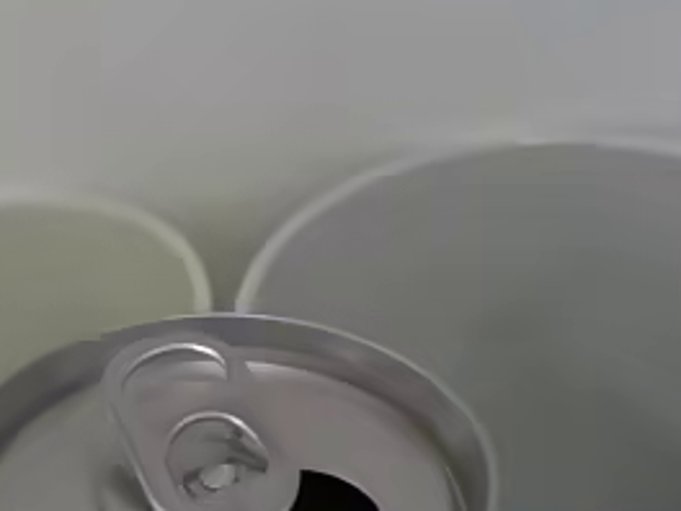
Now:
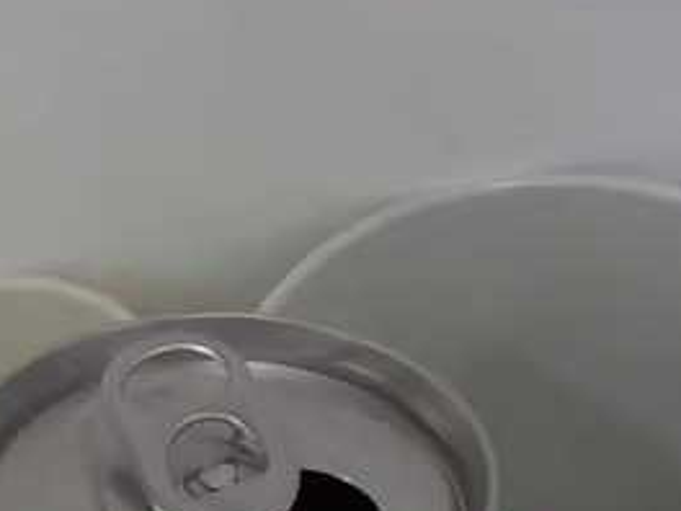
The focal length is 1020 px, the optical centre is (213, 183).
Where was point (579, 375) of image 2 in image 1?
[590, 345]
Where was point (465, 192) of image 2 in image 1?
[490, 143]
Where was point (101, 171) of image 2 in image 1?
[147, 89]
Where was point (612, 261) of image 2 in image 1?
[628, 220]
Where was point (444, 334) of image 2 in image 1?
[460, 286]
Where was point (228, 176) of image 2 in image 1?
[266, 106]
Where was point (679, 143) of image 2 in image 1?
out of view
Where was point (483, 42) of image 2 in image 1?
out of view
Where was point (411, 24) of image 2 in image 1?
out of view
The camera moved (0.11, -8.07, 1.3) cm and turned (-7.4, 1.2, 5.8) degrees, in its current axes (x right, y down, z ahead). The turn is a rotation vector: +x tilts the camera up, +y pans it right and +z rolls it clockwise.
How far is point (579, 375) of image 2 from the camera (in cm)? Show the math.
Same point in image 1: (590, 345)
Lens distortion: small
Corrected for the turn = (590, 345) rotated by (7.4, -1.2, -5.8) degrees = (570, 174)
Parallax in y = 174 − 375 = -201 px
Pixels from centre = 174 − 183 = -9 px
Depth = (focal length × move down − pixels from centre × move ahead) / parallax = (1020 × (-8.07) − (-9) × 1.3) / (-201) = (-8231.4 − (-11.7)) / (-201) = -8219.7 / (-201) = 40.9 cm
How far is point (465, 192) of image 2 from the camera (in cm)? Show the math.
Same point in image 1: (490, 143)
Lens distortion: small
Corrected for the turn = (490, 143) rotated by (7.4, -1.2, -5.8) degrees = (459, -17)
Parallax in y = -17 − 192 = -209 px
Pixels from centre = -17 − 183 = -200 px
Depth = (focal length × move down − pixels from centre × move ahead) / parallax = (1020 × (-8.07) − (-200) × 1.3) / (-209) = (-8231.4 − (-260)) / (-209) = -7971.4 / (-209) = 38.1 cm
